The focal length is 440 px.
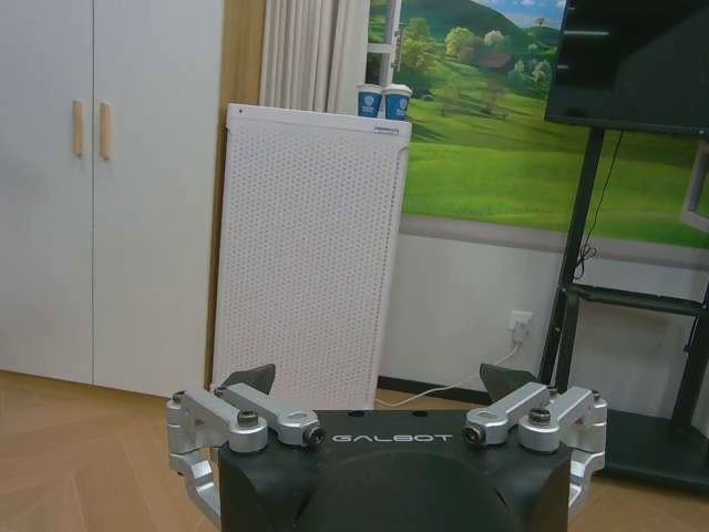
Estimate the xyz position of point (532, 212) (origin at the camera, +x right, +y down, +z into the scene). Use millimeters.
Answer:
(691, -232, 1710)

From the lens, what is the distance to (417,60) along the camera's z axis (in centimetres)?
166.1

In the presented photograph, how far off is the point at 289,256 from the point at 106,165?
0.64m

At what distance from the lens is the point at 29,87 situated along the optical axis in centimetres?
131.9

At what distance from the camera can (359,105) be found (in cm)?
137.5

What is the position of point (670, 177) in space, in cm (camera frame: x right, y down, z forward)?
(118.5, -35.1, 162.9)

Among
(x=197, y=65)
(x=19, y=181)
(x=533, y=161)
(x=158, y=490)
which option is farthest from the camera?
(x=533, y=161)

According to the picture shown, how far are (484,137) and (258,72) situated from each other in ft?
2.90

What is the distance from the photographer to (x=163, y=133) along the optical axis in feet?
4.30

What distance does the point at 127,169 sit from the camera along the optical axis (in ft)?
4.40

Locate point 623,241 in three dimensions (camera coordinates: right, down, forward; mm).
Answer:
(1040, -117, 1689)

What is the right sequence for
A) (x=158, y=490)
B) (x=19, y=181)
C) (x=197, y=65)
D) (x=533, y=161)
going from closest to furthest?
1. (x=158, y=490)
2. (x=197, y=65)
3. (x=19, y=181)
4. (x=533, y=161)

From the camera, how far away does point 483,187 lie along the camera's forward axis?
171.6cm

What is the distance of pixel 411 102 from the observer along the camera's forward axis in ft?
5.50

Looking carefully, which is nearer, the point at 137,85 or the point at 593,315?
the point at 137,85

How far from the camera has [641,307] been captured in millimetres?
1442

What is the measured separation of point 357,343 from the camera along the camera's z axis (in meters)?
1.39

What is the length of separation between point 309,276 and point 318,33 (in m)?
0.89

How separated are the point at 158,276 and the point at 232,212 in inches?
12.81

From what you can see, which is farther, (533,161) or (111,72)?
(533,161)

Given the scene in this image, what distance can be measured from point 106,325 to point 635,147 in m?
2.00

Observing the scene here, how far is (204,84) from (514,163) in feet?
3.76

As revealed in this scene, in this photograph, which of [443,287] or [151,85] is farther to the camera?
[443,287]
